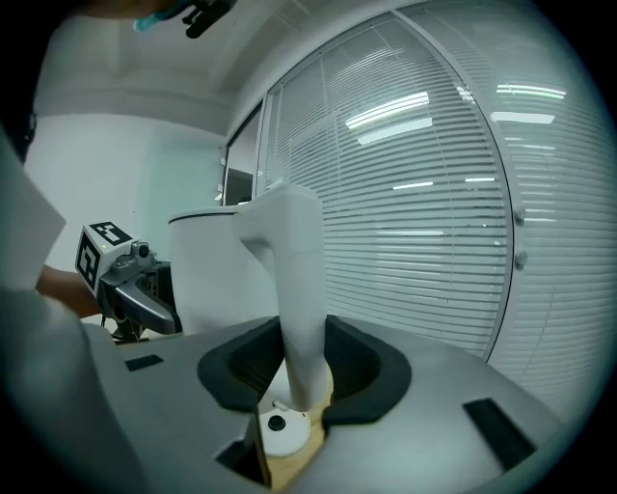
Between point [362, 233] and point [230, 175], the one that comes first in depth is point [362, 233].
Measured from the camera, point [356, 303] is 47 cm away.
The depth of point [201, 194] is 140 cm.
Point [216, 156] is more remote from the camera than point [409, 225] by 109 cm.
The range from the camera to point [378, 131] is 40 cm.
The distance from point [378, 131] to point [201, 194] is 178 cm.
